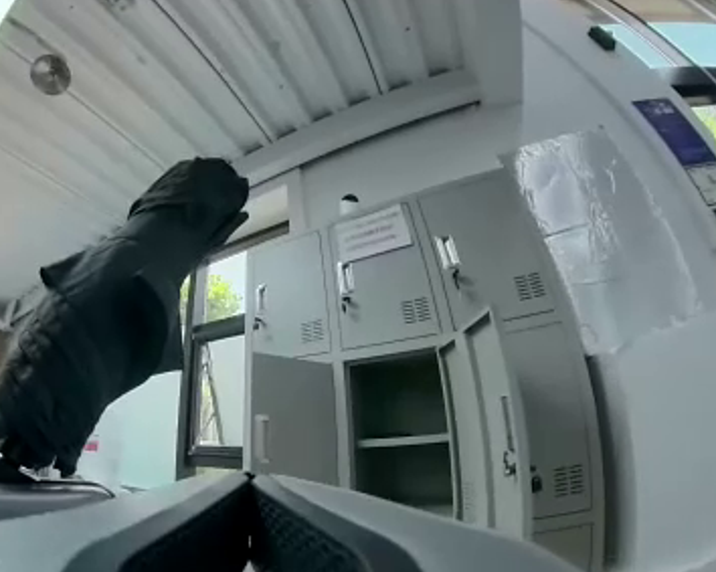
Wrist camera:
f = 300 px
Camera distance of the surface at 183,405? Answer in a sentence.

The camera sees the surface at 183,405 at a depth of 157 cm.

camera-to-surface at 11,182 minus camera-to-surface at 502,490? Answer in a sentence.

Seen from the camera, the surface at 11,182 lies further off than the surface at 502,490 by about 87 cm.

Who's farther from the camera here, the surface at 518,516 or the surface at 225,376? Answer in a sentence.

Between the surface at 518,516 and the surface at 225,376, the object deeper in the scene is the surface at 225,376.

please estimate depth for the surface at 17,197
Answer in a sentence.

The distance from the camera to the surface at 17,197 is 144 cm.

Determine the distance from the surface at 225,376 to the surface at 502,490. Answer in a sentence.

The direct distance between the surface at 225,376 and the surface at 502,490 works out to 173 cm.

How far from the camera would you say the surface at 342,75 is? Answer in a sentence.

The surface at 342,75 appears at a camera distance of 162 cm.

